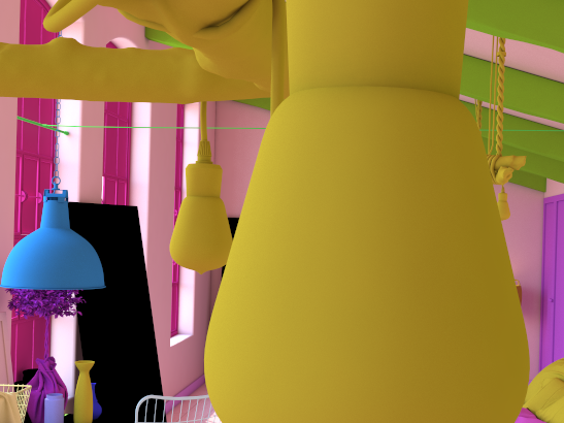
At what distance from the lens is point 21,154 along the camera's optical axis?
661 cm

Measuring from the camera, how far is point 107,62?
4.51ft

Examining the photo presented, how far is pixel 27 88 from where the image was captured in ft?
4.44

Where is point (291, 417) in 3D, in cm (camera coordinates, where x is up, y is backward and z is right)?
(-6, -24, 0)

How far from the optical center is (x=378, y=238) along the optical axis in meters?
0.25

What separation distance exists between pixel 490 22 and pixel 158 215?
5614 mm

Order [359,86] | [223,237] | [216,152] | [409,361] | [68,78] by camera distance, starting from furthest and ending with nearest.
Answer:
[216,152]
[223,237]
[68,78]
[359,86]
[409,361]

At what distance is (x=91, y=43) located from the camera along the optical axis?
7409mm

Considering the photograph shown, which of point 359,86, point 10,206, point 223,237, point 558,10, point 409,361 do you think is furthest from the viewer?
point 10,206

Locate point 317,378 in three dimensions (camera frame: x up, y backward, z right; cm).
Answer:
(-4, -24, 1)

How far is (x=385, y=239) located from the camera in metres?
0.25

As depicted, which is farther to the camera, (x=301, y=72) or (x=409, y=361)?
(x=301, y=72)

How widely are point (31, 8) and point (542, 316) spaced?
7.94 meters

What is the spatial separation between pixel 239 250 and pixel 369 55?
2.7 inches

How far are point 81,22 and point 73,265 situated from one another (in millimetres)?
3094

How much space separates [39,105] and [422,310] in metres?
7.00

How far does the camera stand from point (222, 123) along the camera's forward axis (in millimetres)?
12613

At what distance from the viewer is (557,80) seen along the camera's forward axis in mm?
6551

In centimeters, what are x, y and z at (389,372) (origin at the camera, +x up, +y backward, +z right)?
(-4, -24, 3)

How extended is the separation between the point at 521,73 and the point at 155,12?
6.23 meters

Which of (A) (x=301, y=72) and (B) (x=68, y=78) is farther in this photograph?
(B) (x=68, y=78)

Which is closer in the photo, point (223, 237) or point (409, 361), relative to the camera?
point (409, 361)

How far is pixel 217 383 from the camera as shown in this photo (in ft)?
0.87
